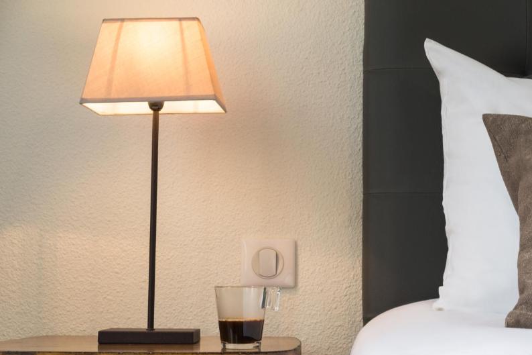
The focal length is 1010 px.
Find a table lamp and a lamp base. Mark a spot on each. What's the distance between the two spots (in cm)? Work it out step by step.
Table lamp: at (151, 89), depth: about 135.0 cm
Lamp base: at (148, 336), depth: about 135.4 cm
Difference in the image plane: about 32.9 cm
Depth difference = 135.4 - 135.0 = 0.4 cm
Distance = sqrt(difference in the image plane^2 + depth difference^2) = sqrt(32.9^2 + 0.4^2) = 32.9 cm
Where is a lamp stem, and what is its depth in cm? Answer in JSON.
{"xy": [153, 211], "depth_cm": 141.4}
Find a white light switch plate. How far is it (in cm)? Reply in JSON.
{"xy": [269, 262], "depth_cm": 156.7}
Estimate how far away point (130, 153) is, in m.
1.596
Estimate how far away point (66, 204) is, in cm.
159.4
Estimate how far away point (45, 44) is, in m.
1.614
